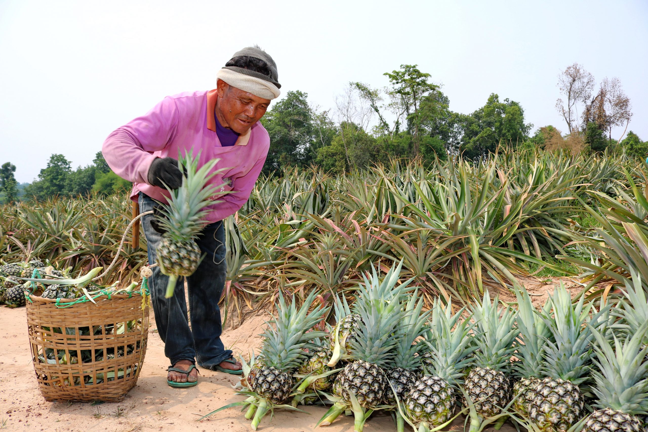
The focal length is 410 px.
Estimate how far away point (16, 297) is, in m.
5.066
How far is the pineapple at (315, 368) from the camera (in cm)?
220.5
